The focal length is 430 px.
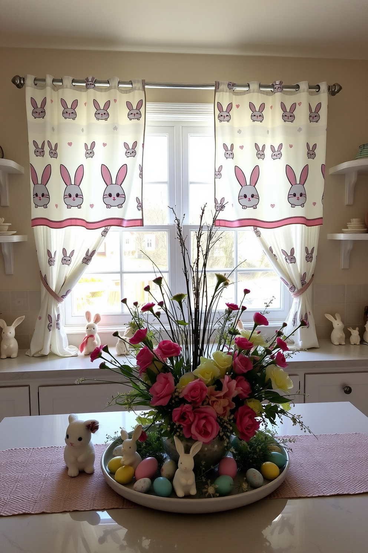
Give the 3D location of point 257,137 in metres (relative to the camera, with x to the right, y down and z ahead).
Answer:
(0.47, -0.89, 2.74)

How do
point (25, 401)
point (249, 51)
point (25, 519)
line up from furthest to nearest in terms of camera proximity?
point (249, 51)
point (25, 401)
point (25, 519)

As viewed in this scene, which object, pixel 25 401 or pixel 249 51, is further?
pixel 249 51

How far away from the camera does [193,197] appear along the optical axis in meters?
2.94

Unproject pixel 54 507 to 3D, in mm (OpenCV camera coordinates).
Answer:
(-306, 547, 1010)

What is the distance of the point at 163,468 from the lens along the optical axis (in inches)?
41.6

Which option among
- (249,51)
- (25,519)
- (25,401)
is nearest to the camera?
(25,519)

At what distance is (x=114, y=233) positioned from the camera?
291 cm

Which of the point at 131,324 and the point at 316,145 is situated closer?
the point at 131,324

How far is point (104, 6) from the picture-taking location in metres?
2.26

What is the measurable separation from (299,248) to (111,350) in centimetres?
141

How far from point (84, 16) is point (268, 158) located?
135 centimetres

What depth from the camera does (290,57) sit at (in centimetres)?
286

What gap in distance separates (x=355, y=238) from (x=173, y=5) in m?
1.72

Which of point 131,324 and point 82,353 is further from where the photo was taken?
point 82,353

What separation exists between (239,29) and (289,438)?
2.32 metres

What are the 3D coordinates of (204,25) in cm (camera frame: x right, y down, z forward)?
(12, -146, 249)

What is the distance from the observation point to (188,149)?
9.50 feet

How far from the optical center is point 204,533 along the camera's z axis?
931mm

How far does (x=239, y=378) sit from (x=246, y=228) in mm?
2047

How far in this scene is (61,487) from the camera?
1095mm

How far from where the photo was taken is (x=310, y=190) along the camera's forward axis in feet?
9.03

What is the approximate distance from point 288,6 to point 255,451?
228 cm
